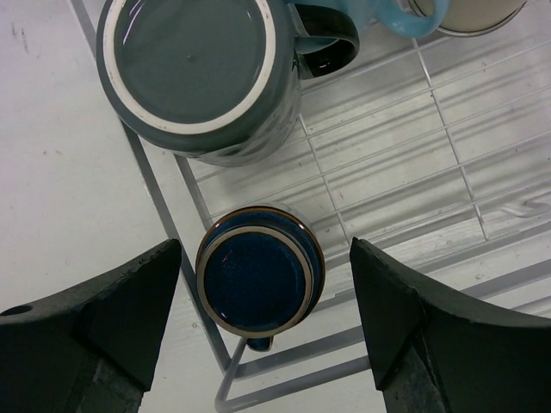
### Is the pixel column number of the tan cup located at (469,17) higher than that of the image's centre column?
yes

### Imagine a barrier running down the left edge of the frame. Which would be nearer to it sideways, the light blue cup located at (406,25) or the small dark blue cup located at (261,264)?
the small dark blue cup

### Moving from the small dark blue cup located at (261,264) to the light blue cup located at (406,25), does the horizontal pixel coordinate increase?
yes

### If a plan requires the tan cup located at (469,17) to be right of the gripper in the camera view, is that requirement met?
yes

